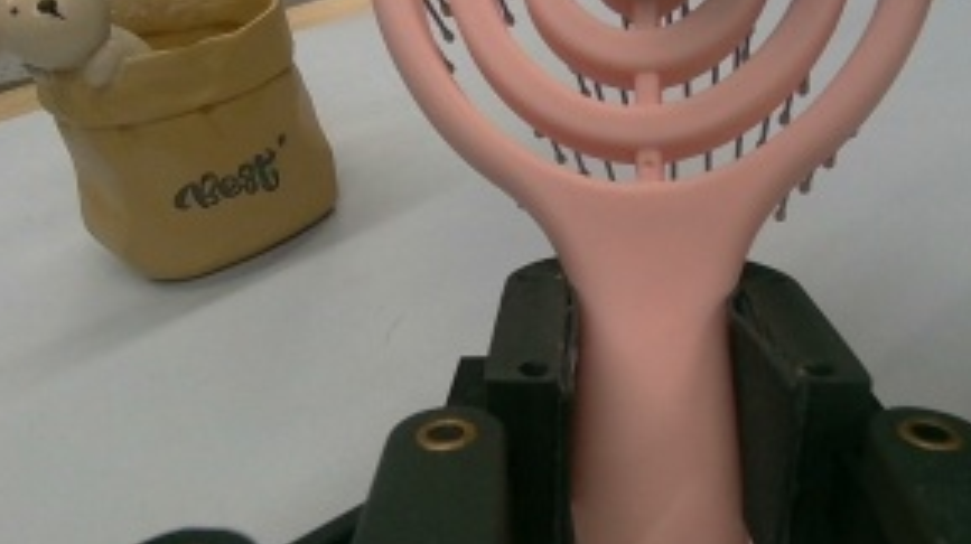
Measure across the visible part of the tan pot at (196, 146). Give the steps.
Actual size: about 7.3 cm
Edges: (75, 160), (305, 84)
Size in pixels = sqrt((305 - 75)^2 + (160 - 84)^2) = 242 px
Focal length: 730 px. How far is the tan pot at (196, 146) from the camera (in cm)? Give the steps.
Depth = focal length * actual size / size in pixels = 730 * 7.3 / 242 = 22.0 cm
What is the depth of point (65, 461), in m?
0.197
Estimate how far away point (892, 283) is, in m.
0.233
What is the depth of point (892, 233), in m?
0.252
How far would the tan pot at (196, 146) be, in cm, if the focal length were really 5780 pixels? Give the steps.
Depth = focal length * actual size / size in pixels = 5780 * 7.3 / 242 = 174.4 cm
